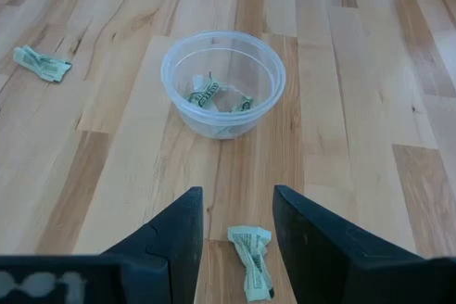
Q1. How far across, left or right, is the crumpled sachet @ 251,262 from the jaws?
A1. 0.017 m to the right.

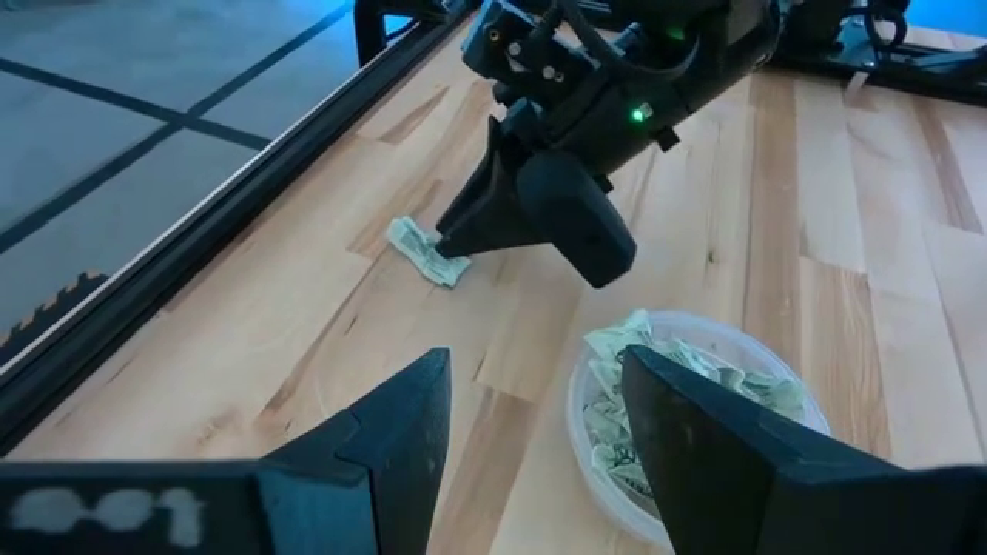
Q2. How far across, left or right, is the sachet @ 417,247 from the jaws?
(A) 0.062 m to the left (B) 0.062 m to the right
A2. A

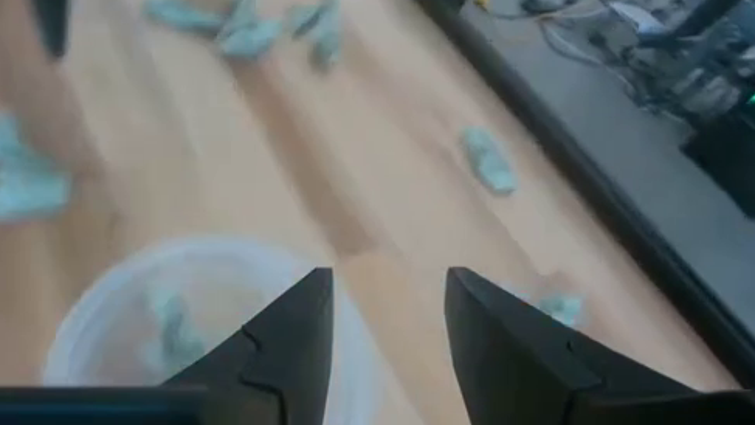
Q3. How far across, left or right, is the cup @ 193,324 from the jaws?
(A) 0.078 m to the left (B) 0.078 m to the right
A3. A

